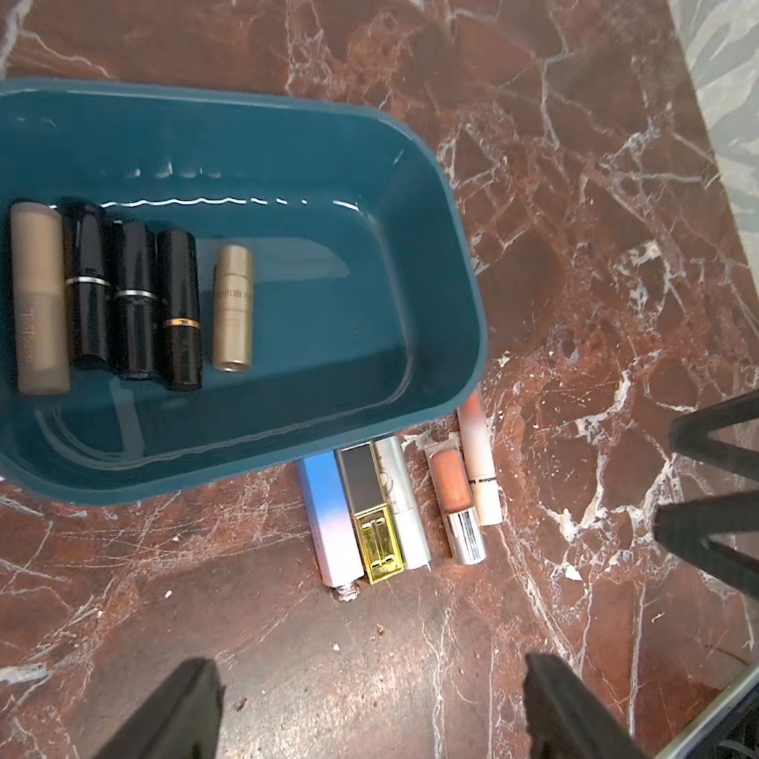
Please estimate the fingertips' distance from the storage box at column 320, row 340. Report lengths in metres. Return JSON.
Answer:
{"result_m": 0.224}
